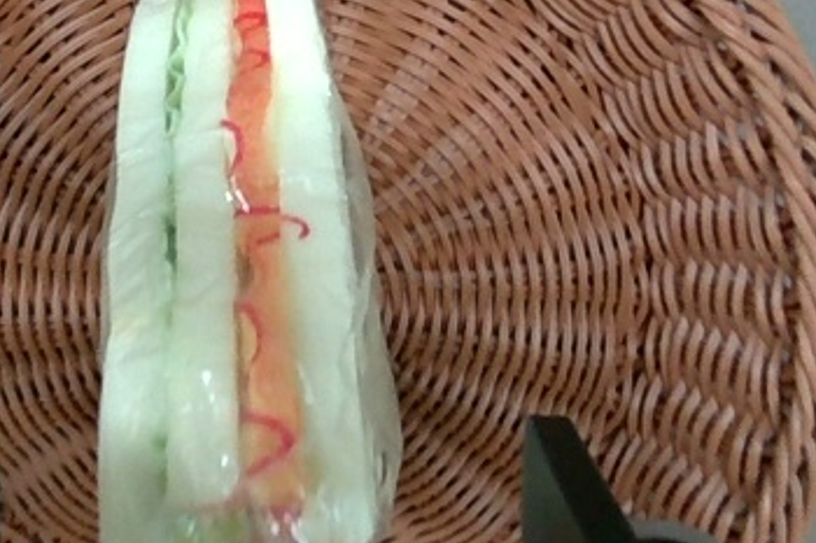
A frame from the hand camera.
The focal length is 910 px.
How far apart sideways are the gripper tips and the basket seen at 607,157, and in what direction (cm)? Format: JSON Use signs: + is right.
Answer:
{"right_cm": 9.2}
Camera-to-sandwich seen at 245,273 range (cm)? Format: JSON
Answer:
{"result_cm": 16.8}
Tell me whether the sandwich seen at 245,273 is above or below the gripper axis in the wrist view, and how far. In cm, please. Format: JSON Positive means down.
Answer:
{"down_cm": -2.7}
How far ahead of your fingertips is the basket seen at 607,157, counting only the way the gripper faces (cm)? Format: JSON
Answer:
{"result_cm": 10.4}
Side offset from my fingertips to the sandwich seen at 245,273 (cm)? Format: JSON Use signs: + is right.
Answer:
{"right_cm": -0.4}
